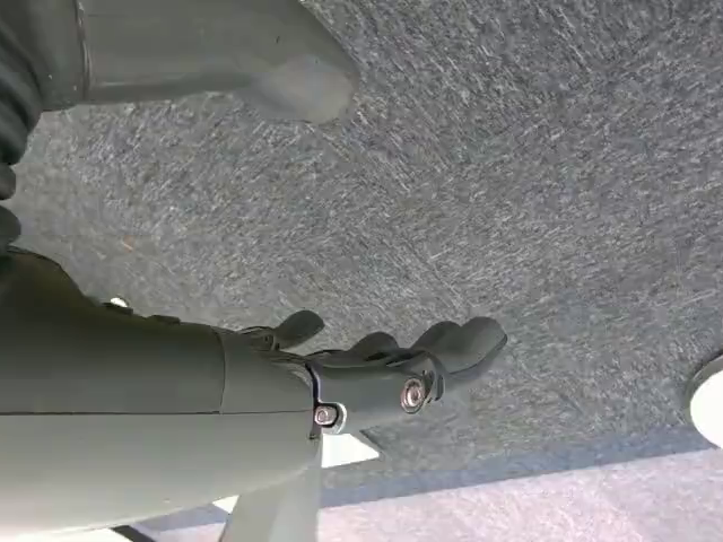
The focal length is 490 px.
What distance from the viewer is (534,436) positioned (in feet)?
3.766

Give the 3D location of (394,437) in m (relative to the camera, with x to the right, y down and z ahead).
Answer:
(0.088, 0.438, 1.277)

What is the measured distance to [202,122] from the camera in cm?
79.4

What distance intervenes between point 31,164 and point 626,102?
40.19 inches

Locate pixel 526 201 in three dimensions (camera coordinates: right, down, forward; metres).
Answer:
(0.258, -0.108, 0.759)

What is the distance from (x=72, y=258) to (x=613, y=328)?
1.128 m

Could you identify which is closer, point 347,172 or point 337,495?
point 347,172

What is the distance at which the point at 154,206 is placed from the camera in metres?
0.934

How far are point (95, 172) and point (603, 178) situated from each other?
87.4 cm

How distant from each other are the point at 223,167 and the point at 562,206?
0.561 m

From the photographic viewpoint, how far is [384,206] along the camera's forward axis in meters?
0.823

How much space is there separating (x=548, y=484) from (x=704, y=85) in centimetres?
104.3

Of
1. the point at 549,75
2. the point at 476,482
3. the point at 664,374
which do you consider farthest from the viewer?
the point at 476,482

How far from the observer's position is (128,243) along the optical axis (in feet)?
3.330

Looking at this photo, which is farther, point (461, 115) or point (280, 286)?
point (280, 286)

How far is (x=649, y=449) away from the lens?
108.9cm

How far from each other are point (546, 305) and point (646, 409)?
1.193 feet

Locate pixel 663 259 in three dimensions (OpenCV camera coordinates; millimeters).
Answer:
(485, -19, 771)

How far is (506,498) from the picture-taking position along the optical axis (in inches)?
53.52

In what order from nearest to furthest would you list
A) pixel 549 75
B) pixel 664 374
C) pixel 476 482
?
pixel 549 75 < pixel 664 374 < pixel 476 482

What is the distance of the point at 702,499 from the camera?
3.849ft

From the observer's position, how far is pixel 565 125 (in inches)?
26.41
